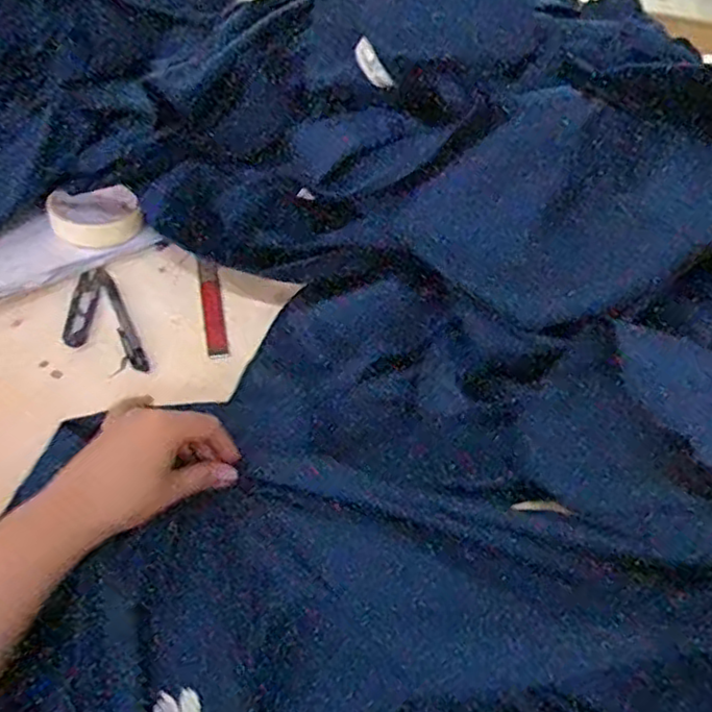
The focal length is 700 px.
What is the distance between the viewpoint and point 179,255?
677 millimetres

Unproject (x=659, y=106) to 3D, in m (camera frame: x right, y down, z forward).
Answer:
(0.244, -0.200, 0.563)

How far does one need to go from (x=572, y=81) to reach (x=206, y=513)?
45.5cm

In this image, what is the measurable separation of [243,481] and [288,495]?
0.112ft

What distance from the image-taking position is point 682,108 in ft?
1.827

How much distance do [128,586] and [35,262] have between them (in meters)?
0.347

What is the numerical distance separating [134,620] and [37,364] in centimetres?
25.9

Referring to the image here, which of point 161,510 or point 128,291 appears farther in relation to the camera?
point 128,291

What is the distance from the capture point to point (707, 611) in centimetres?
41.1

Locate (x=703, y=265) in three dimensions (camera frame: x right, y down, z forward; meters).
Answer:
(0.257, -0.067, 0.519)

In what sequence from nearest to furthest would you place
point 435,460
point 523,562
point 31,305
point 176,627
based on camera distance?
point 176,627 → point 523,562 → point 435,460 → point 31,305

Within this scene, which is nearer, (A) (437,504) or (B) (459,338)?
(A) (437,504)

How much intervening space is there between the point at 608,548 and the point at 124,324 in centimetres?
41.7

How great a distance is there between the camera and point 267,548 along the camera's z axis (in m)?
0.441

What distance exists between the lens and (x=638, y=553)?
436 millimetres

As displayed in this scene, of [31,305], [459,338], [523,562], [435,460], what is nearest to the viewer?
[523,562]

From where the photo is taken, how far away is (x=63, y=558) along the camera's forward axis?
0.411m

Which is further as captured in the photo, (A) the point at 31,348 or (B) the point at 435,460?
(A) the point at 31,348

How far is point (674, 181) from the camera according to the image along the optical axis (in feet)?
1.771

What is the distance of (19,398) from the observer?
545mm

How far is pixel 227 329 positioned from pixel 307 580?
0.252 metres

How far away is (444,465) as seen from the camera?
495mm

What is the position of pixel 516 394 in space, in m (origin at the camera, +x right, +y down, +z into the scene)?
(0.119, 0.029, 0.519)
